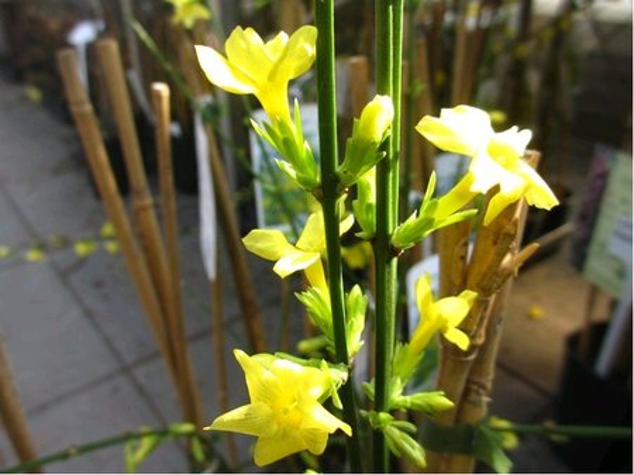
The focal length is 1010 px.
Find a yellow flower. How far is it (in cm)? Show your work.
Location: (282, 408)
Edge pixels: (234, 354), (350, 434)
Size in the image = √((350 − 234)² + (434 − 354)²) = 141 px
Real size ≈ 2.4 cm
Distance from the camera = focal length × real size ÷ size in the image = 1010 × 2.4 ÷ 141 = 17.2 cm
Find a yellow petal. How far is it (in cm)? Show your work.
Location: (458, 130)
Edge pixels: (416, 128), (492, 131)
Size in the image = √((492 − 416)² + (131 − 128)²) = 76 px
Real size ≈ 1.3 cm
Distance from the camera = focal length × real size ÷ size in the image = 1010 × 1.3 ÷ 76 = 17.3 cm
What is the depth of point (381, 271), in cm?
18.4
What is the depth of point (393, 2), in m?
0.173
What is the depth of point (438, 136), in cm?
17.5
